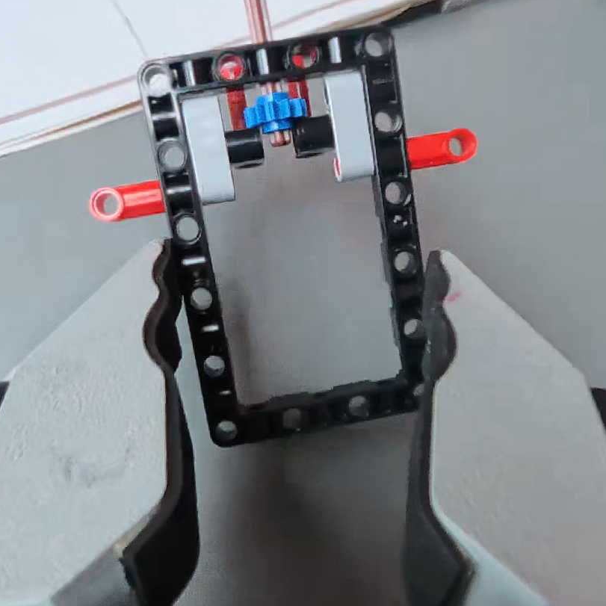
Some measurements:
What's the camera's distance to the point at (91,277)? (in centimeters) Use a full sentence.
The point at (91,277) sits 16.2 centimeters from the camera.
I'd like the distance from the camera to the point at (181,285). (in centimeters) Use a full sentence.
The depth of the point at (181,285) is 13.5 centimeters.
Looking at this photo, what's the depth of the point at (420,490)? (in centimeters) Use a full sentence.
Relative to the camera, the point at (420,490) sits at a depth of 7.6 centimeters.
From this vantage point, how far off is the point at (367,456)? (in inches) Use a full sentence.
Measured from the camera, the point at (367,456) is 6.6 inches away.
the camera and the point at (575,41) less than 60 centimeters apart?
Yes.
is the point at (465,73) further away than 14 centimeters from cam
Yes.
